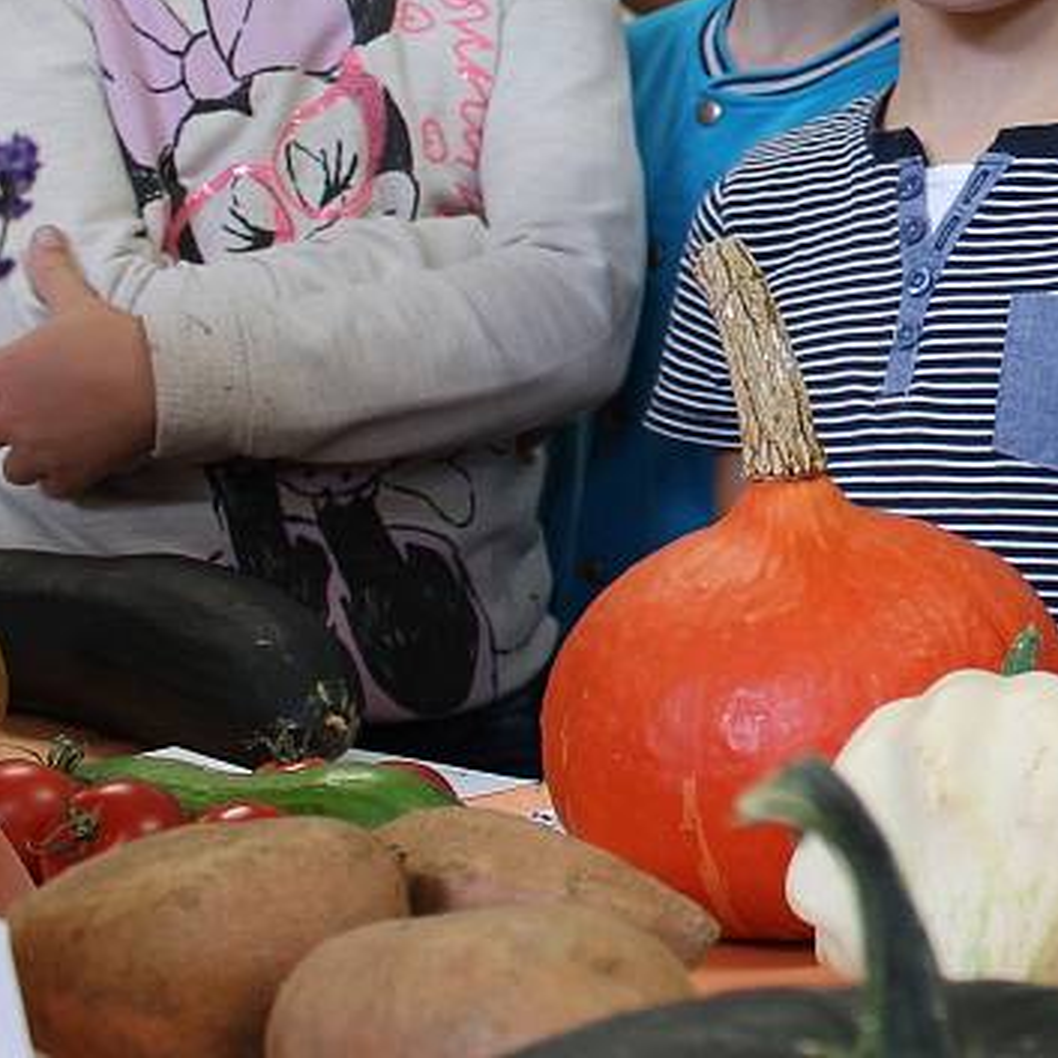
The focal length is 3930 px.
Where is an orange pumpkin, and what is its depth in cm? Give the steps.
Position in the image: (759, 642)
Edges: (651, 870), (789, 343)
Apparent size = sqrt((789 - 651)^2 + (870 - 343)^2) = 545 px
Real size ≈ 17.8 cm
Depth = focal length * real size / apparent size = 3930 * 17.8 / 545 = 128.4 cm
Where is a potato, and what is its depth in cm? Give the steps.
Position in the image: (534, 873)
Edges: (376, 831), (714, 921)
Apparent size = sqrt((714 - 376)^2 + (921 - 831)^2) = 350 px
Real size ≈ 10.0 cm
Depth = focal length * real size / apparent size = 3930 * 10.0 / 350 = 112.3 cm
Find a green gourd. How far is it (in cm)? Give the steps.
Position in the image: (280, 786)
Edges: (70, 768), (457, 798)
Apparent size = sqrt((457 - 70)^2 + (798 - 768)^2) = 388 px
Real size ≈ 12.5 cm
Depth = focal length * real size / apparent size = 3930 * 12.5 / 388 = 126.6 cm
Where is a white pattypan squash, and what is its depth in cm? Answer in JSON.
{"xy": [993, 825], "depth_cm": 107.6}
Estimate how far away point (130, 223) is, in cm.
181.1
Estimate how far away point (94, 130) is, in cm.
183.6
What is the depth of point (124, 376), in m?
1.694
